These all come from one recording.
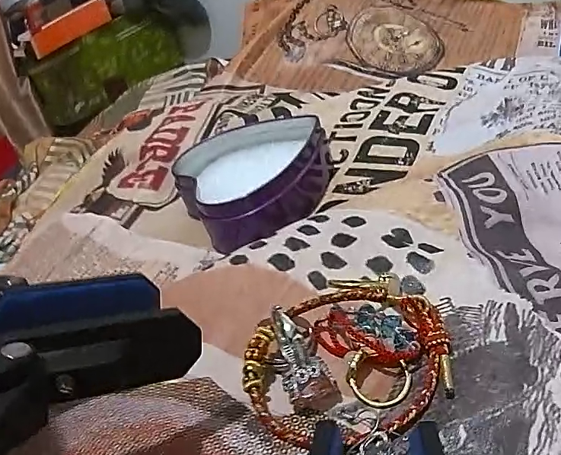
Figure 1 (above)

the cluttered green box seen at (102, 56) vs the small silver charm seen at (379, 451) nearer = the small silver charm
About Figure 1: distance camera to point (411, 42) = 23.0in
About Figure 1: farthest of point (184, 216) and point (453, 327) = point (184, 216)
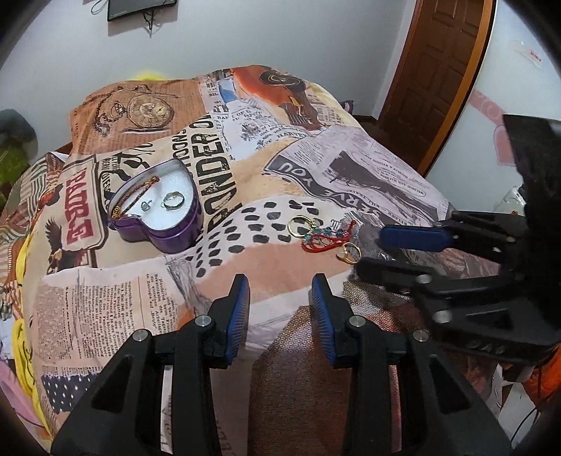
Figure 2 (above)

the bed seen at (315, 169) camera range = 10.0in
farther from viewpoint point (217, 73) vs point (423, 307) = point (217, 73)
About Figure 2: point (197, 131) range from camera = 11.4in
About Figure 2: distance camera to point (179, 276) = 6.6in
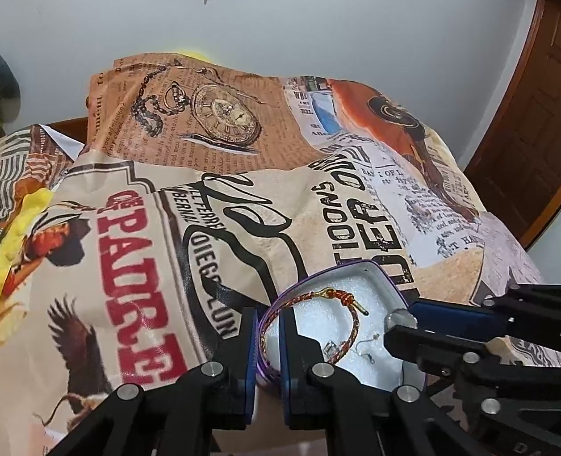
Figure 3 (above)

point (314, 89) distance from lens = 25.4in
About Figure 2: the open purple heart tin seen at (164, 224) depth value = 6.7in
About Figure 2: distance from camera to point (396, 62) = 54.2in
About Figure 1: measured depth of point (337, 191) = 11.4in
